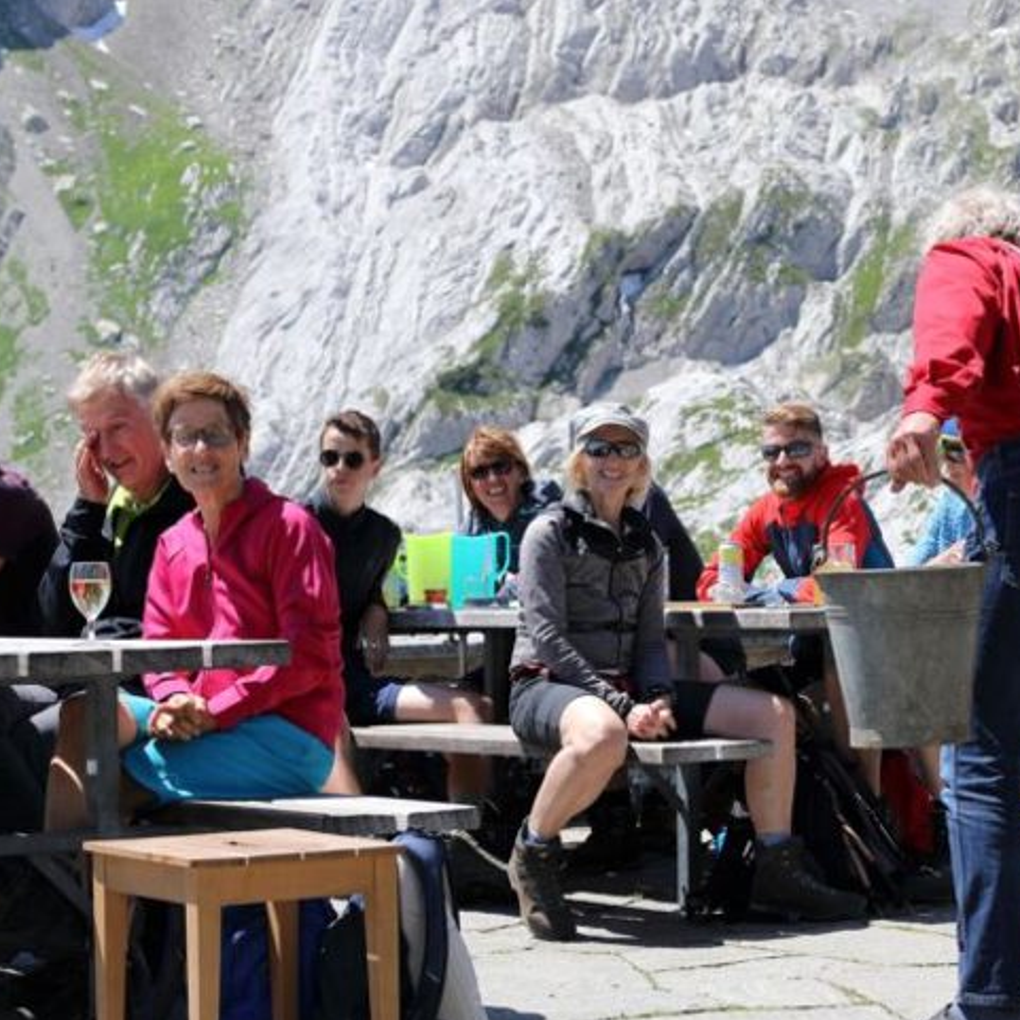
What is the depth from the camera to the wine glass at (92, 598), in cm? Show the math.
Edge pixels: (89, 561), (89, 635)
True size across the view ≈ 17.2 cm
Apparent size = 635 − 561 = 74 px
Focal length ≈ 2570 px
Distance = focal length × true size / apparent size = 2570 × 17.2 / 74 = 597.4 cm
